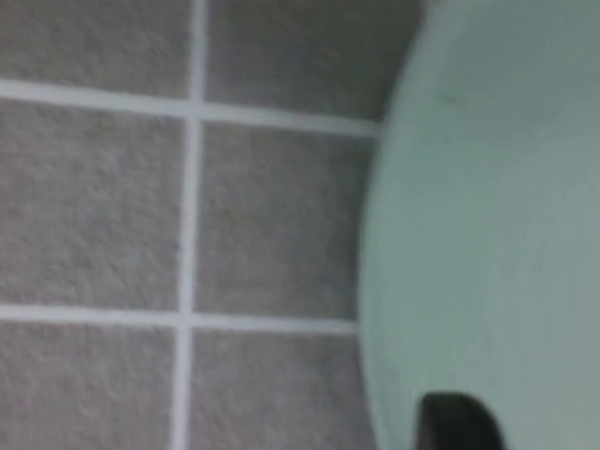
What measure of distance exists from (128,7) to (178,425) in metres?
0.092

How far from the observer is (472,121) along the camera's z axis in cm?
22.9

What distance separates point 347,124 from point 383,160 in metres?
0.012

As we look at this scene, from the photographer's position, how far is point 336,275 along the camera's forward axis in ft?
0.709

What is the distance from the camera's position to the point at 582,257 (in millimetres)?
236

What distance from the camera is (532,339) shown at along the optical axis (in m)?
0.230

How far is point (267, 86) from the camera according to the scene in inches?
8.42

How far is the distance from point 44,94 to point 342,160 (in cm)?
6.9

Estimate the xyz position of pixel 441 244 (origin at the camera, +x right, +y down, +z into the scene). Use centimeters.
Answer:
(3.3, 0.5, 22.5)

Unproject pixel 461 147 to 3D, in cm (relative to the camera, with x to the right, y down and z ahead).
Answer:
(3.8, -1.8, 22.8)

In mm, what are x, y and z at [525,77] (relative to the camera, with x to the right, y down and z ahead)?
(55, -36, 235)

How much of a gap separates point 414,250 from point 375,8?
58mm

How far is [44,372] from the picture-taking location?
194 mm

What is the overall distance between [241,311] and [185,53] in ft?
0.193

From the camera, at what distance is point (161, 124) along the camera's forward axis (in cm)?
20.6

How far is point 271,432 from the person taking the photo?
0.209 m

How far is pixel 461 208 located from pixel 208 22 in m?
0.074

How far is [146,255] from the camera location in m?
0.203
